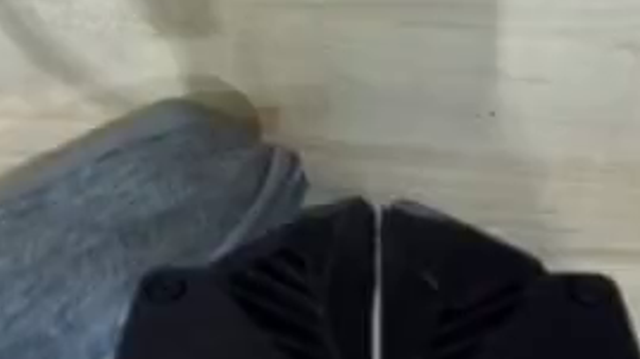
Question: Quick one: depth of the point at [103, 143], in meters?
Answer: 0.293 meters

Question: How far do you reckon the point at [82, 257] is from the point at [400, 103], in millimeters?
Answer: 126 millimeters

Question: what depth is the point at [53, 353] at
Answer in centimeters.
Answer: 25.2 centimeters

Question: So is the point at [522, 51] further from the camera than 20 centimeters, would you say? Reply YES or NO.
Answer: YES

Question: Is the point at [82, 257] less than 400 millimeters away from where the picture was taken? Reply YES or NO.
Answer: YES

